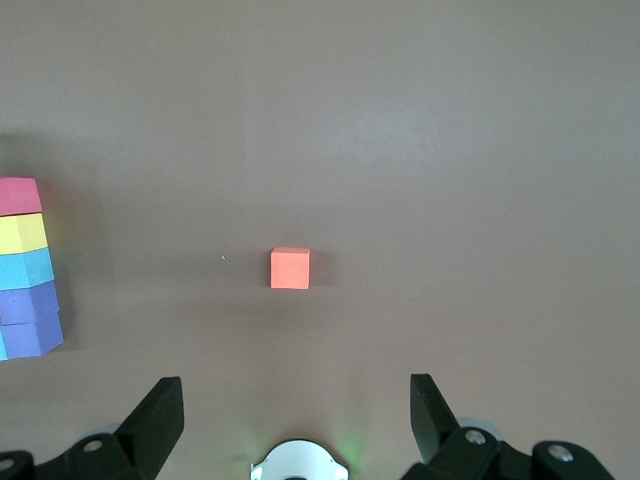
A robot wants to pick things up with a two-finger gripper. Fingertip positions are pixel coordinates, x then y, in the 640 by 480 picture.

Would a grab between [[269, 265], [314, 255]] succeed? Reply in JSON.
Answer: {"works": true}

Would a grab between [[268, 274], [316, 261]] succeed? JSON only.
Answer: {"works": true}

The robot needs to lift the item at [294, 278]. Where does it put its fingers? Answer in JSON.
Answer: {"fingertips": [[268, 265], [315, 266]]}

